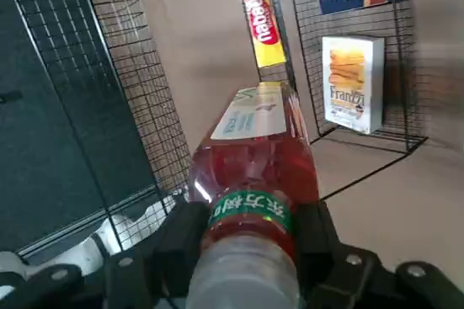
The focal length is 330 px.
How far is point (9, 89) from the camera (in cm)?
141.9
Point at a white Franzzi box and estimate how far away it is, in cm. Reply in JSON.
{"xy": [352, 59], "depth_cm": 52.2}
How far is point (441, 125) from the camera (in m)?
0.503
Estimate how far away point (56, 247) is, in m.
1.598
